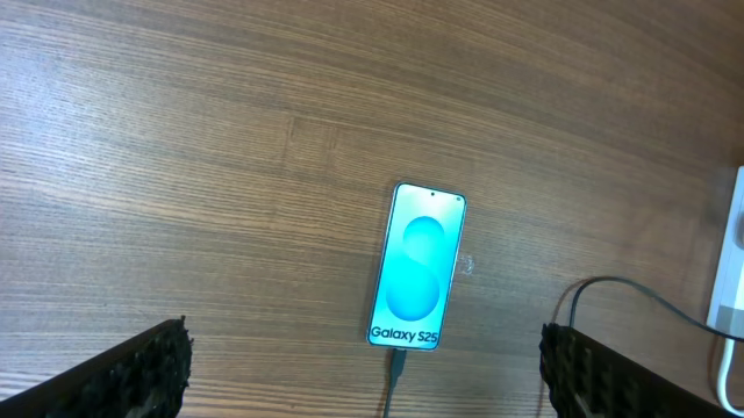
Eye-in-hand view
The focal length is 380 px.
Q: What direction, left or right, puts the gripper in line with the phone at [427, 209]?
A: right
Q: Is the phone at [427, 209] beyond where the jaws end up after a 500 mm advance along their pointing direction?
A: no
